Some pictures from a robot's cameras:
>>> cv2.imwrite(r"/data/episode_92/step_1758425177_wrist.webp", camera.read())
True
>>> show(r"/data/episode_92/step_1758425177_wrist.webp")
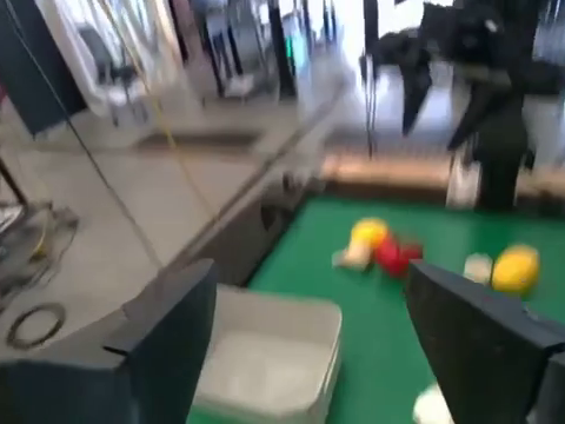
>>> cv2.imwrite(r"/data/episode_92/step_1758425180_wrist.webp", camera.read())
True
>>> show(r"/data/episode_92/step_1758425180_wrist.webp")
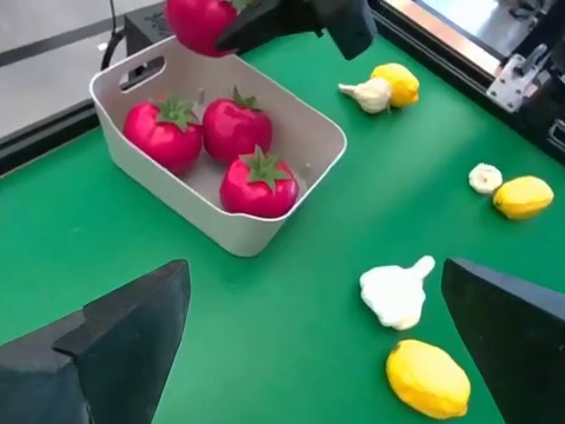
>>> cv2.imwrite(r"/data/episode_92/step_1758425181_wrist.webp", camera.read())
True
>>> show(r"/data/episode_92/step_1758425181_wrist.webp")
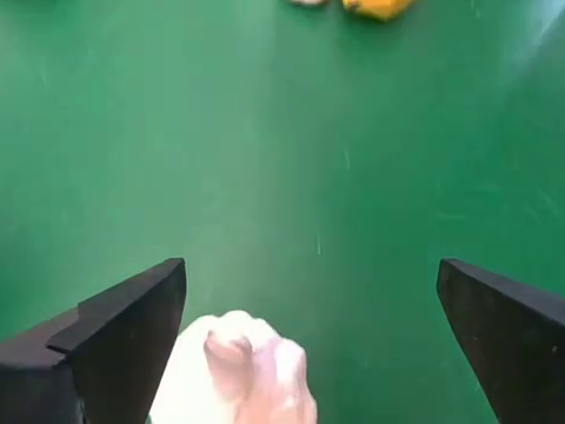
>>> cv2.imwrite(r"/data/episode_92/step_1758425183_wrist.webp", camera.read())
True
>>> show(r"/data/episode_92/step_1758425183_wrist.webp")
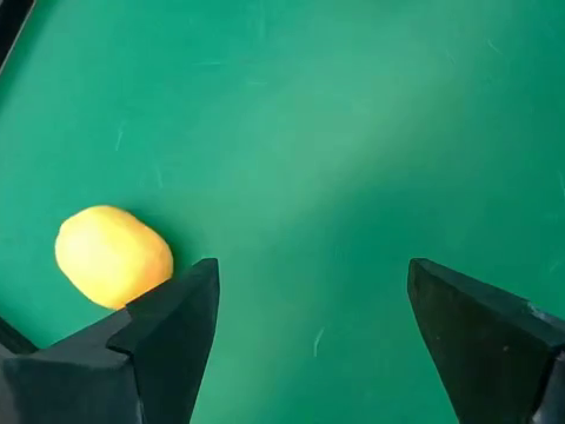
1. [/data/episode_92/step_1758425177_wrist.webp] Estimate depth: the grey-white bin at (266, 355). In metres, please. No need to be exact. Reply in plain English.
Close to 0.5 m.
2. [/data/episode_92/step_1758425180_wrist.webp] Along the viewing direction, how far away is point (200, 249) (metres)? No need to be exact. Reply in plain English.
The camera is 0.3 m from point (200, 249).
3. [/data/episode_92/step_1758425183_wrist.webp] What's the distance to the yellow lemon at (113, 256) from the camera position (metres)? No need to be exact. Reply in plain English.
The depth is 0.2 m.
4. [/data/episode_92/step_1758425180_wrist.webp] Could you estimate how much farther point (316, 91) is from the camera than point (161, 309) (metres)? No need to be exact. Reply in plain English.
0.4 m more distance.
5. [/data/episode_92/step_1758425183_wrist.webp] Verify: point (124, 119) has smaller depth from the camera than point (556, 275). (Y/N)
N
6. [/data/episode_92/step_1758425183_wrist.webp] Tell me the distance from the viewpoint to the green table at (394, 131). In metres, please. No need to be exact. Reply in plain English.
I'd say 0.2 m.
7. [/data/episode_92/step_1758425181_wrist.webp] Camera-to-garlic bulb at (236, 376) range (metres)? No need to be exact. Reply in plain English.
Looks like 0.1 m.
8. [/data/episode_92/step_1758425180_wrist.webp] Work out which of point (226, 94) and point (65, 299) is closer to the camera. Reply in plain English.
Point (65, 299), by the look of it.
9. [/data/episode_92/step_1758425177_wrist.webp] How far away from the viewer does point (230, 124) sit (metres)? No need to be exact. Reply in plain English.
Depth: 4.0 m.
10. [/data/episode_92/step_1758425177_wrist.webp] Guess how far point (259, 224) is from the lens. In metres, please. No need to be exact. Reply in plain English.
Estimated at 0.8 m.
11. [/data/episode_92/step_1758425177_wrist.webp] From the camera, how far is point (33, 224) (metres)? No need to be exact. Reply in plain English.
Its depth is about 3.0 m.
